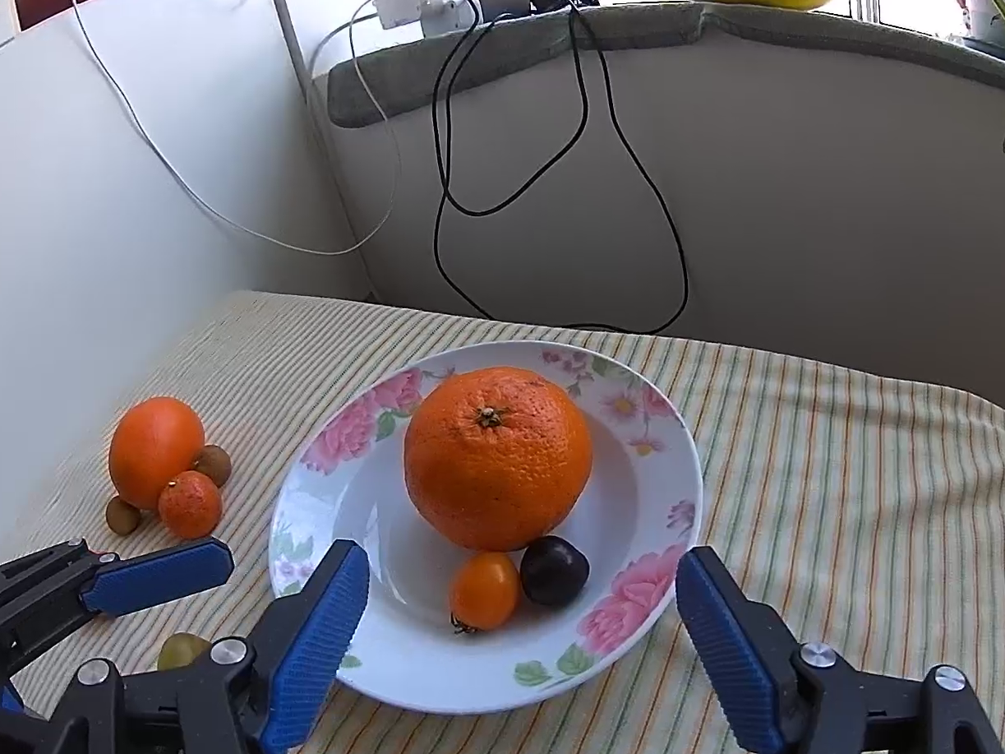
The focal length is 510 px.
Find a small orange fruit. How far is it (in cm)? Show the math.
Position in the image: (484, 589)
Edges: (449, 591), (521, 591)
Size in pixels = 521 − 449 = 72 px
True size ≈ 2.6 cm
Distance from the camera = focal length × true size / size in pixels = 510 × 2.6 / 72 = 18.4 cm
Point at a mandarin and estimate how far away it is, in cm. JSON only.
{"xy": [191, 505], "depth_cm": 23.1}
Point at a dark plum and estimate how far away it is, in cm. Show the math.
Position in the image: (554, 571)
Edges: (536, 604), (567, 541)
Size in pixels = √((567 − 536)² + (604 − 541)²) = 70 px
True size ≈ 2.5 cm
Distance from the camera = focal length × true size / size in pixels = 510 × 2.5 / 70 = 18.2 cm
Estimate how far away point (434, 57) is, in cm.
39.3
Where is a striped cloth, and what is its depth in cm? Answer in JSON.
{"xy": [885, 525], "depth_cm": 17.2}
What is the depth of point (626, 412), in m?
0.217
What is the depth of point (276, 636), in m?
0.076
